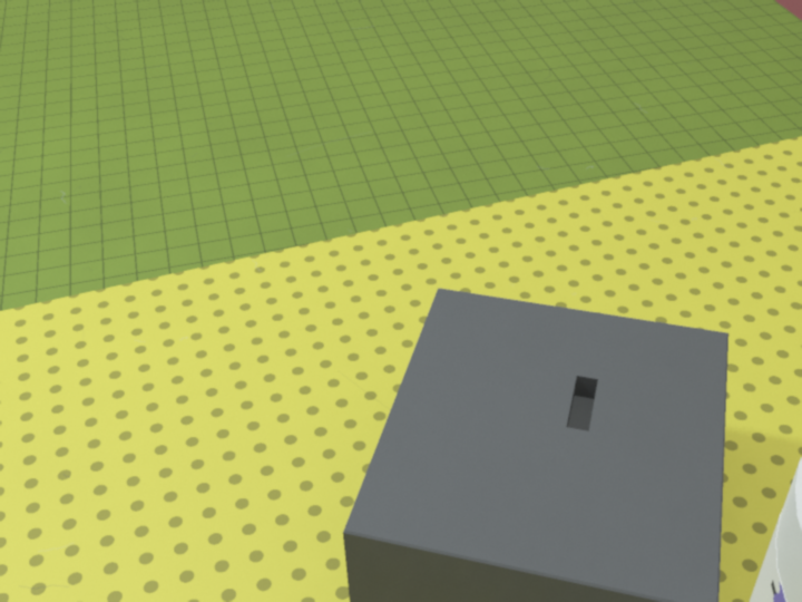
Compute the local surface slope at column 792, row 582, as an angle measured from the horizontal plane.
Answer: 90 degrees
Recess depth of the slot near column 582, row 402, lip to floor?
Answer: 7 millimeters
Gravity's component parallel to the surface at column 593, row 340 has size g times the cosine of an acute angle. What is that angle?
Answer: 90 degrees
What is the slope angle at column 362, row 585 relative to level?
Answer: 90 degrees
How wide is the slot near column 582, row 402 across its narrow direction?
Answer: 6 millimeters
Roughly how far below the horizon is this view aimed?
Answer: 40 degrees
